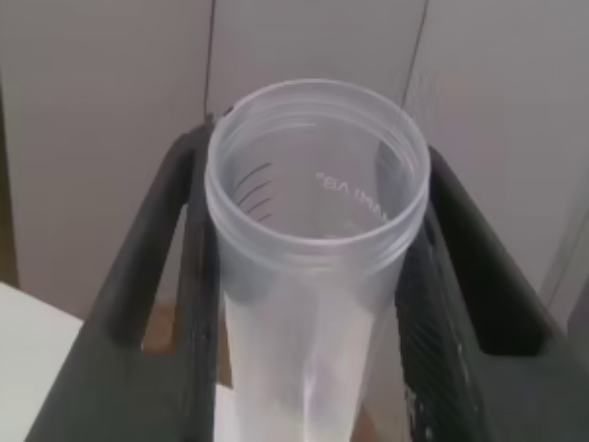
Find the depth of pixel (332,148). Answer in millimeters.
124 mm.
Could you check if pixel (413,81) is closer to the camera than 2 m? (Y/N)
Y.
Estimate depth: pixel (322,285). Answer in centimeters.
10.2 cm.
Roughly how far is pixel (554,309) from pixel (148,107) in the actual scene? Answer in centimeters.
83.3 cm.
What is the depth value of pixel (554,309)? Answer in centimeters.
91.8 cm.
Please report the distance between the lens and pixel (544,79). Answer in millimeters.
844 mm.
